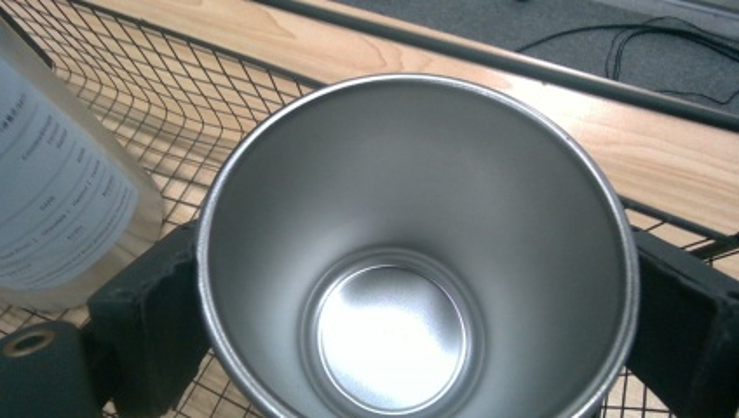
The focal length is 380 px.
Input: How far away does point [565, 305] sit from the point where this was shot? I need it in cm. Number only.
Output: 8.0
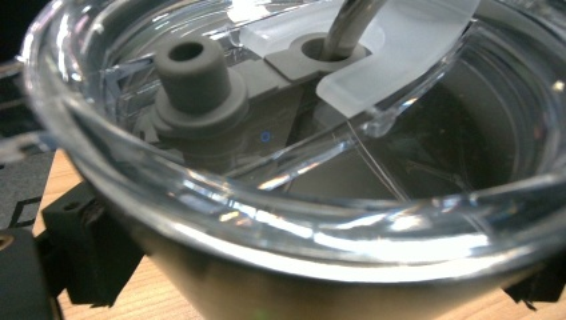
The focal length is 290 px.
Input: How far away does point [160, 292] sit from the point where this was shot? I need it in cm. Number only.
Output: 18.9
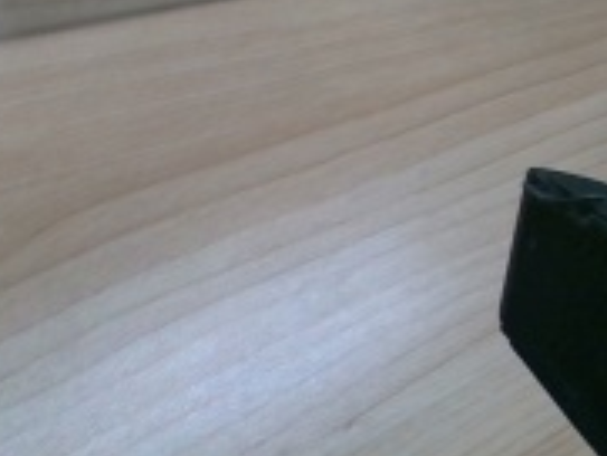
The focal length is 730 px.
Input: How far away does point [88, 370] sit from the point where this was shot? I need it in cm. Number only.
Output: 15.5
